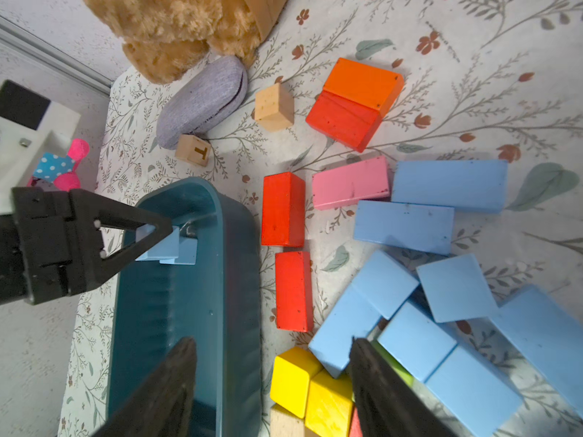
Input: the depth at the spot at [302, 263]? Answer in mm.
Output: Approx. 209 millimeters.
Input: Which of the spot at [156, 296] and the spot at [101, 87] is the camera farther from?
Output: The spot at [101, 87].
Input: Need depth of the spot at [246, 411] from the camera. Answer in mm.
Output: Approx. 191 millimeters.
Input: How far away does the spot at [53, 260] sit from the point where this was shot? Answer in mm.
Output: Approx. 138 millimeters.
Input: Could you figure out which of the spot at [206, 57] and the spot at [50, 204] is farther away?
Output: The spot at [206, 57].
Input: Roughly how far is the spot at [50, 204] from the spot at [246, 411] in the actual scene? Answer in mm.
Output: Approx. 196 millimeters.
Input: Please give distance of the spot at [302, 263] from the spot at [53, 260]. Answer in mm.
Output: Approx. 170 millimeters.
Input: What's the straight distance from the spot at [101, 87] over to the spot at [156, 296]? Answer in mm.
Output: Approx. 572 millimeters.
